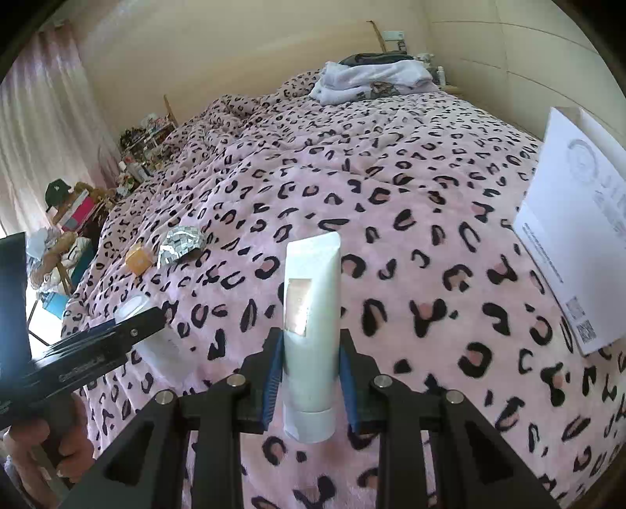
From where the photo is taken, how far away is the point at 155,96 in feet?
4.061

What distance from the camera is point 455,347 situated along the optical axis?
18.2 centimetres

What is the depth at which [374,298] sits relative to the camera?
0.237 meters

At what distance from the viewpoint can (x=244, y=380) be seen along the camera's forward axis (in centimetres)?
7.9

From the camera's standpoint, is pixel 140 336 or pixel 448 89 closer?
pixel 140 336

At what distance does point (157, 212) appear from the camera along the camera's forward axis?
2.025 feet

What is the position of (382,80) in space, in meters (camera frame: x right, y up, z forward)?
(0.297, 0.756, 0.703)

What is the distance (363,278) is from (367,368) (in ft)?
0.565

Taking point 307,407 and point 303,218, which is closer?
point 307,407

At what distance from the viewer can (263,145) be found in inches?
22.88

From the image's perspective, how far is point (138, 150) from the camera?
1.388m

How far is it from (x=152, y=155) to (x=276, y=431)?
1.926 m

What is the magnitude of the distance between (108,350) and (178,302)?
25.1 centimetres

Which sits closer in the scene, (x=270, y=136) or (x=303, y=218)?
(x=303, y=218)

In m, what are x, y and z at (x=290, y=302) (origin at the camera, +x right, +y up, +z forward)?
(-0.008, -0.015, 0.110)

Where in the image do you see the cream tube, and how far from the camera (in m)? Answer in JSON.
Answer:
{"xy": [310, 324], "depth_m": 0.101}

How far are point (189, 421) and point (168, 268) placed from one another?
40.6 cm

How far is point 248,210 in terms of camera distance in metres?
0.417
